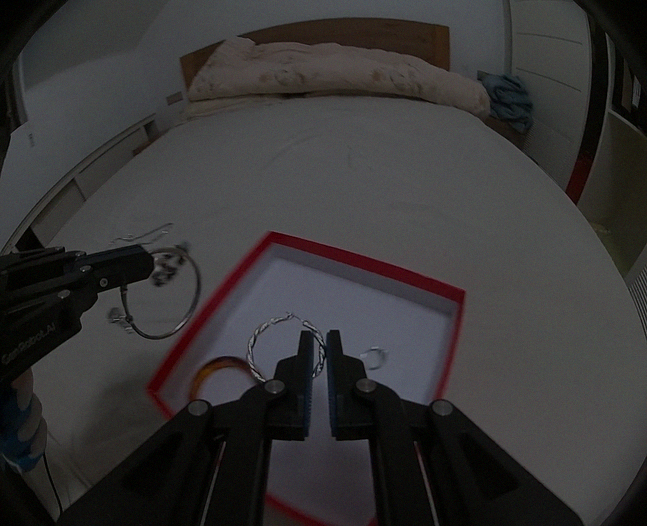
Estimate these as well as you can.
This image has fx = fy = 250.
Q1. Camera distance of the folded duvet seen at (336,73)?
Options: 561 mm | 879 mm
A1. 879 mm

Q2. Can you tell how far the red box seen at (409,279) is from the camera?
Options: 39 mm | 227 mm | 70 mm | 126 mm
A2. 227 mm

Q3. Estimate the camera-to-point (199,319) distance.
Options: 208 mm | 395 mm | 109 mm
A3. 208 mm

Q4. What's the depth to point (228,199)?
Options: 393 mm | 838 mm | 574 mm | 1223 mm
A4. 393 mm

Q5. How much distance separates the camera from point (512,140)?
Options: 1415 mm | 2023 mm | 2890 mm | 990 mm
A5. 990 mm

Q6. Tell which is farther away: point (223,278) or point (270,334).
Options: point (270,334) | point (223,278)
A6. point (223,278)

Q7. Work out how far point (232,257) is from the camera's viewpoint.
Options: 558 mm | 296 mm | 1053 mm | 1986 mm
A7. 296 mm

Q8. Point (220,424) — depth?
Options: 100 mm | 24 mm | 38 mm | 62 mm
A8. 62 mm

